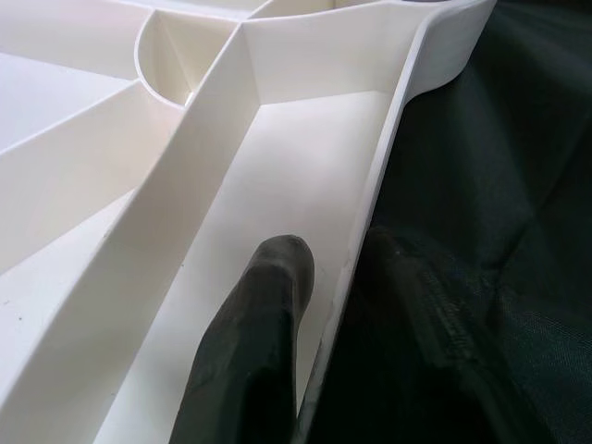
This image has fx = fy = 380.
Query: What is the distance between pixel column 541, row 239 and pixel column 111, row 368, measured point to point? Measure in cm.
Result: 13.4 cm
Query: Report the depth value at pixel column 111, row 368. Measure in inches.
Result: 4.2 in
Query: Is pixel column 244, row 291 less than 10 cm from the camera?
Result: Yes
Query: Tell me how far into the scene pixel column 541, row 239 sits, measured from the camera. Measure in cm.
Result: 11.5 cm
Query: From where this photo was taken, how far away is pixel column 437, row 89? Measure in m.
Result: 0.160 m
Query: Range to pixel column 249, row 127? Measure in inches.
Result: 6.5 in
